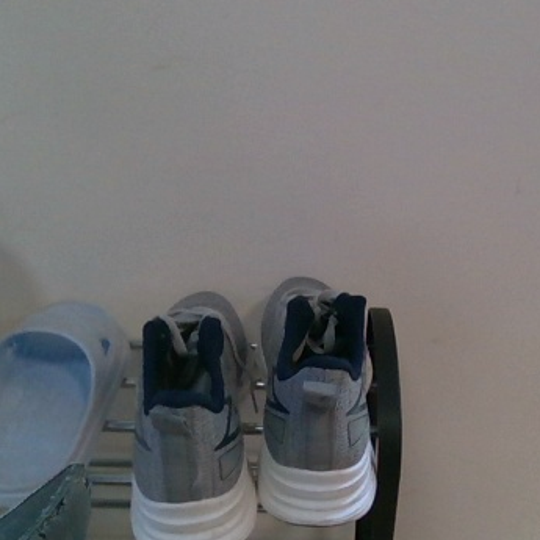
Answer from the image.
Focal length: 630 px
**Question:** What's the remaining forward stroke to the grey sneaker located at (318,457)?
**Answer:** The grey sneaker located at (318,457): 238mm.

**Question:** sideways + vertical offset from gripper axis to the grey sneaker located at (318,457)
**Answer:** It's 4mm right and 195mm down.

